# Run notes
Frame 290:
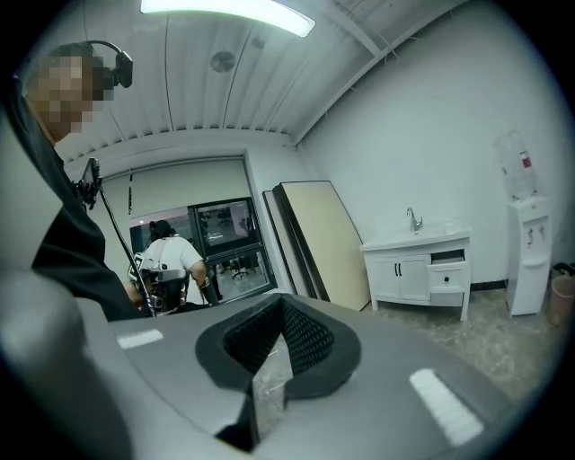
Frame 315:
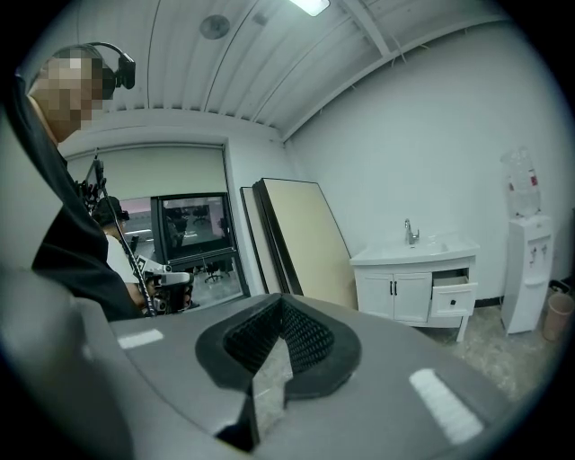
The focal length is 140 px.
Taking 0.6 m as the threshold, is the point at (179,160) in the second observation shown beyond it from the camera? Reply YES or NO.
YES
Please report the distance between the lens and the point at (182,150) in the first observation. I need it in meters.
1.50 m
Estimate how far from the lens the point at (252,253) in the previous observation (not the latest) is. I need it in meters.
2.01 m
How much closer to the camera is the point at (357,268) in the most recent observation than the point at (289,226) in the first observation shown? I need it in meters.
0.59 m
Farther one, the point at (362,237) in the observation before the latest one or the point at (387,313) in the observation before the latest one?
the point at (362,237) in the observation before the latest one
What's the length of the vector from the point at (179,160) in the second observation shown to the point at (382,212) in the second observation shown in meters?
2.55 m
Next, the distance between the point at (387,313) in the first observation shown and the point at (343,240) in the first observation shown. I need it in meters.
1.03 m
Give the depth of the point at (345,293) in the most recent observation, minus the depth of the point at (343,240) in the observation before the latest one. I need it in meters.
-0.32 m
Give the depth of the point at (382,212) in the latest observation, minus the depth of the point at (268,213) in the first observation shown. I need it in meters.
-0.57 m
